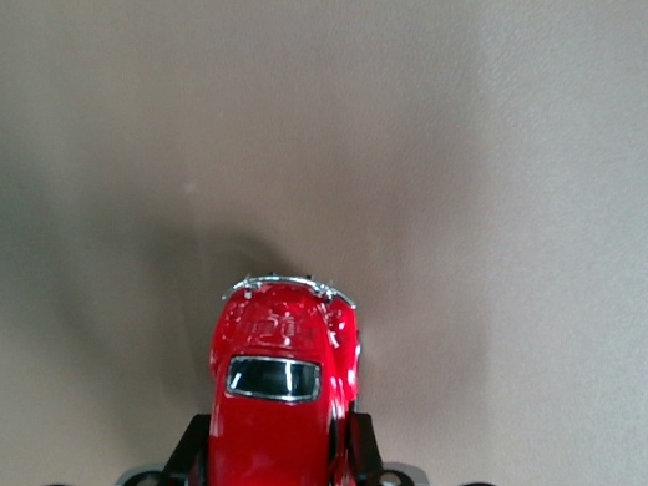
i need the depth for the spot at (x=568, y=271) 0.134 m.
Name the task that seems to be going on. picking up or placing a toy car
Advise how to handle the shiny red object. grip its sides gently
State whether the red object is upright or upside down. upright
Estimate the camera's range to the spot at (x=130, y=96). 0.142 m.
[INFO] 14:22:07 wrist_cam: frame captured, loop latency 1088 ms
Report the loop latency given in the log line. The loop latency is 1088 ms.
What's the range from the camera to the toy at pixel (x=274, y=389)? 0.126 m.
